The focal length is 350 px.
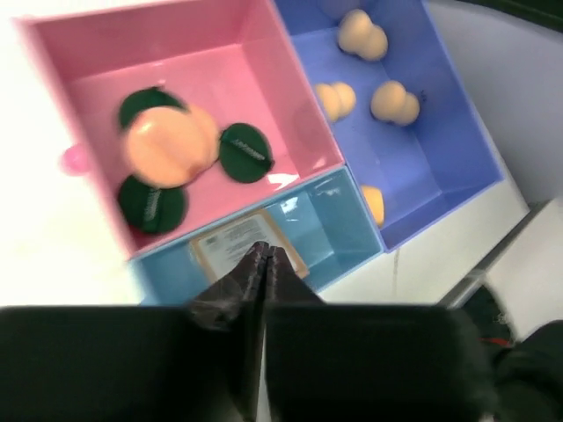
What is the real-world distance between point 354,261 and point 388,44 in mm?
253

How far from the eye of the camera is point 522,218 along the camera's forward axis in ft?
1.503

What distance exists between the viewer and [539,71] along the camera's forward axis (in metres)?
0.416

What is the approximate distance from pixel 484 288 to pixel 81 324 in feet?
1.479

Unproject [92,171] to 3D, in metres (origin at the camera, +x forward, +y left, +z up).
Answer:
(0.192, 0.105, 0.024)

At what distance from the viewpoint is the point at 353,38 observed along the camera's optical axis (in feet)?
1.142

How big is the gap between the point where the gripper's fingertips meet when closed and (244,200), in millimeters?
154

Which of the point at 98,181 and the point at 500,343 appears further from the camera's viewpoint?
the point at 500,343

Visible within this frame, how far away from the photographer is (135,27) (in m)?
0.238

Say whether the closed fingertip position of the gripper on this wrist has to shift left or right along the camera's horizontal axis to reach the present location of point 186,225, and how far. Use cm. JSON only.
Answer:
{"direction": "left", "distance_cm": 7.0}

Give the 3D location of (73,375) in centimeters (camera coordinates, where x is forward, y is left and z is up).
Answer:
(3.0, 1.8, -1.4)

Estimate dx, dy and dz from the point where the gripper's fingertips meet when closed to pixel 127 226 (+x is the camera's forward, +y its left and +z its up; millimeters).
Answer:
(103, 107, 8)

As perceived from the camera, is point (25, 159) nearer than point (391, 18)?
Yes

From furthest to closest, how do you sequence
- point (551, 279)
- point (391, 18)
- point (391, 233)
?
point (551, 279) > point (391, 18) > point (391, 233)

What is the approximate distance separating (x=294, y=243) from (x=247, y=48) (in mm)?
182

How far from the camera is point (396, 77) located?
15.08 inches

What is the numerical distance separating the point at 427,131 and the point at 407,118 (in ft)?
0.109

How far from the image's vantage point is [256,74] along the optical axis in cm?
31.7

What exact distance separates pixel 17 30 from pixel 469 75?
513 mm

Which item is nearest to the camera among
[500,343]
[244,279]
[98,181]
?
[244,279]

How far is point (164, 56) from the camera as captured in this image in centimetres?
28.7

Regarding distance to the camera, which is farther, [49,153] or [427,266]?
[427,266]

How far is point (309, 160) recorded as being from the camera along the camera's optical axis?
0.302m

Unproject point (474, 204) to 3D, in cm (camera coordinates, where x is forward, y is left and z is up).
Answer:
(42.5, -23.9, 1.2)

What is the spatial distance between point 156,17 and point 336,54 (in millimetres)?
201

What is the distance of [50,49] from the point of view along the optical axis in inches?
8.63

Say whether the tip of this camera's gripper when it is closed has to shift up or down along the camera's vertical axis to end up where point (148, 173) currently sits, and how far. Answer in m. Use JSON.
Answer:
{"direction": "up", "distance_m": 0.046}
